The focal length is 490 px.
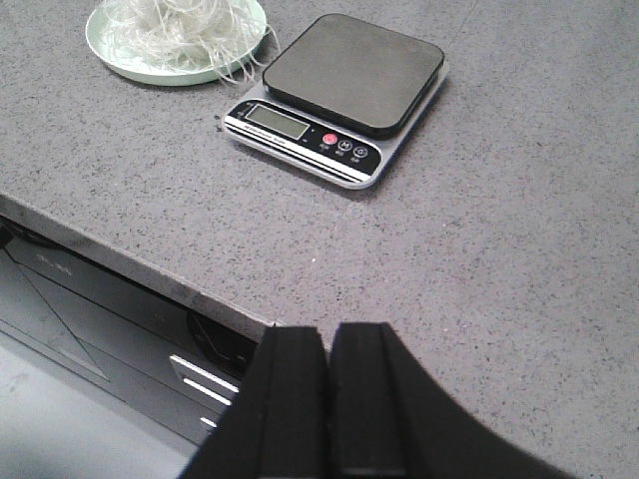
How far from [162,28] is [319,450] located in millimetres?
481

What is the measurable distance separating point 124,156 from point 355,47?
237 millimetres

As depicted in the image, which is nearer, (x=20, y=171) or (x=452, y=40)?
(x=20, y=171)

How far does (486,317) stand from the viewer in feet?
1.130

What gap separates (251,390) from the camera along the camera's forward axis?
8.6cm

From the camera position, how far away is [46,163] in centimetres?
41.5

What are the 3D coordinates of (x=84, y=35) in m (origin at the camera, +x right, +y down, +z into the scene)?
(-0.248, -0.206, 0.530)

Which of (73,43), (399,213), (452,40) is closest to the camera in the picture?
(399,213)

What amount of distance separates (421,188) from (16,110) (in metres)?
0.373

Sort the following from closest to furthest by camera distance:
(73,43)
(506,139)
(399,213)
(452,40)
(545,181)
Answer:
(399,213)
(545,181)
(506,139)
(73,43)
(452,40)

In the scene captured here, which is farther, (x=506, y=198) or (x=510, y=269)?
(x=506, y=198)

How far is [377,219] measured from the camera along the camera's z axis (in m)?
0.393

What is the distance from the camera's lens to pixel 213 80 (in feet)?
1.585

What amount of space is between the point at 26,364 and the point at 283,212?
1.068 meters

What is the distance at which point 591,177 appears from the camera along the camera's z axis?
43.3 centimetres

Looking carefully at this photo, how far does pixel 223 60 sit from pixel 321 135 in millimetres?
140

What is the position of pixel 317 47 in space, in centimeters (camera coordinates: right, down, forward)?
(0.1, -17.2, 47.1)

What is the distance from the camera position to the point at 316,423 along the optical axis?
77 mm

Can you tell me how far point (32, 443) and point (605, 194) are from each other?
1.169 metres

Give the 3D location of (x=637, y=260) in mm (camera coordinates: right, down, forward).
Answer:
(246, 25, 380)

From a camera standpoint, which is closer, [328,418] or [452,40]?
[328,418]

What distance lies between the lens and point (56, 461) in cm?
103.3

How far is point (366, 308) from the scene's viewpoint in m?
0.345
